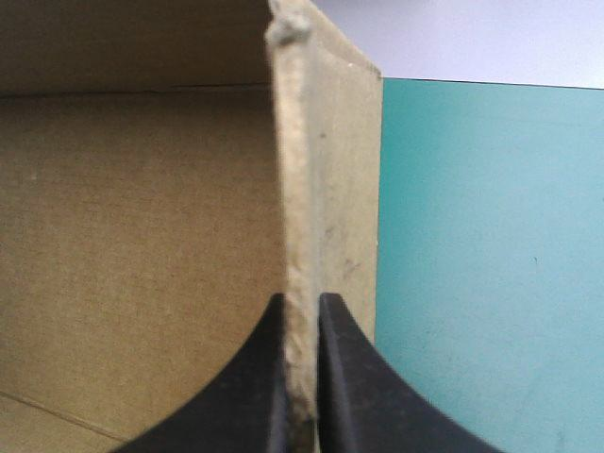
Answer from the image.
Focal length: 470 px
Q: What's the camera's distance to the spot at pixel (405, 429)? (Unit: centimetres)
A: Approx. 6.5 centimetres.
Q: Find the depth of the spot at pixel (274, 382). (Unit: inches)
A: Approx. 3.1 inches.
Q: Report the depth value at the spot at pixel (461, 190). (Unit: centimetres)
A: Approx. 46.7 centimetres.
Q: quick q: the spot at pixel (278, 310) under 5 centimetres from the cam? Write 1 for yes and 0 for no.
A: 0
